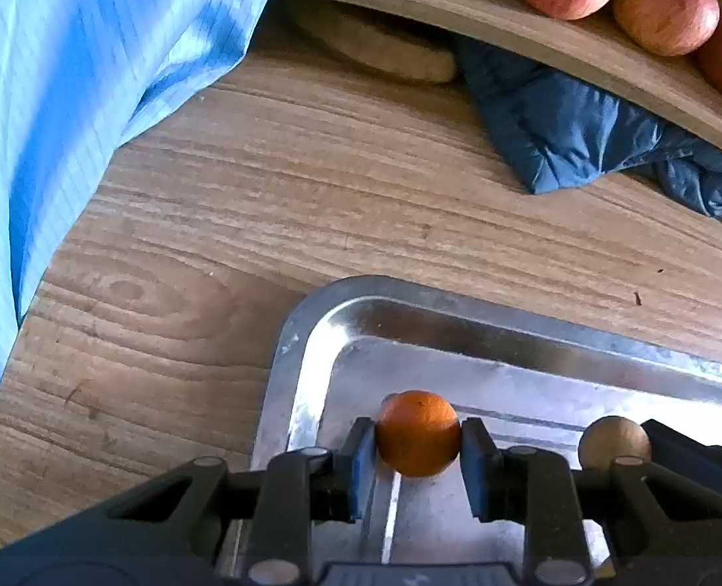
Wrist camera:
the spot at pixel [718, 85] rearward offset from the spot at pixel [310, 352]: 4 cm
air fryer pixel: No air fryer in view
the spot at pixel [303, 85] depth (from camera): 25 cm
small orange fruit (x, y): [417, 433]
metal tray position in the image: [309, 344]
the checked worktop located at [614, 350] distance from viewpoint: Checked worktop not visible
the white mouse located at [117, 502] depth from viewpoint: No white mouse in view
